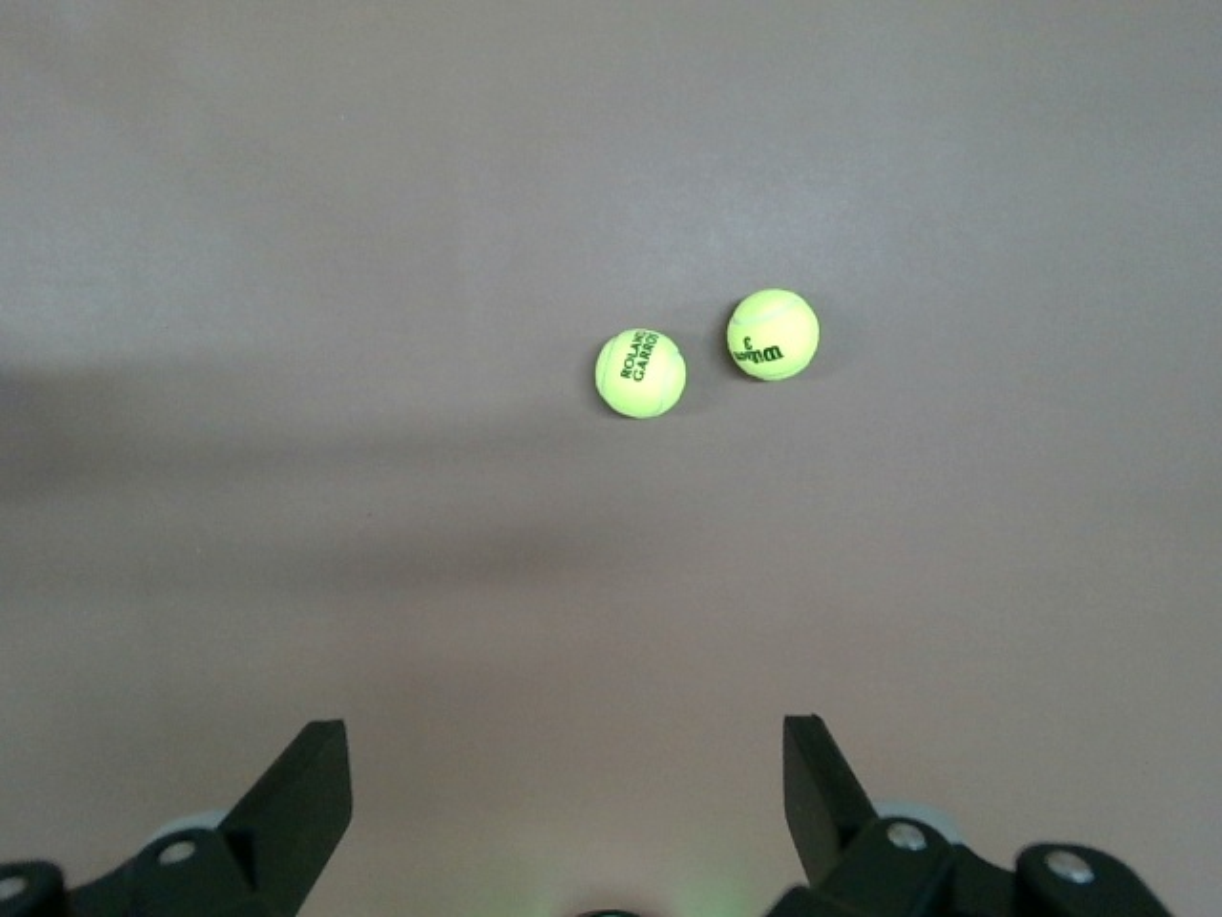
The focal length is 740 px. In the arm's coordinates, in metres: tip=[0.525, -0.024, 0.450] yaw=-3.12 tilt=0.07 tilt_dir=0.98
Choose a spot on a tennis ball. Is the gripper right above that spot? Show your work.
Tennis ball: pixel (774, 325)
Going straight down, the gripper lands at: (620, 436)
Error right in the picture ≈ 0.115 m
Error up in the picture ≈ 0.088 m
Picture right, in the arm's axes = (cos(yaw), sin(yaw)) = (cos(-3.12), sin(-3.12)) = (-1.000, -0.022)
Picture up, in the arm's axes = (-sin(yaw), cos(yaw)) = (0.022, -1.000)
Move = error right × picture right + error up × picture up = 0.115 × (-1.000, -0.022) + 0.088 × (0.022, -1.000) = (-0.113, -0.091) m
Goal = tip + move = (0.525, -0.024) + (-0.113, -0.091) = (0.412, -0.115) m
Length of the move = √((-0.113)² + (-0.091)²) = 0.145 m
Lined up (within 0.02 m)? 0.145 ≥ 0.02, so no
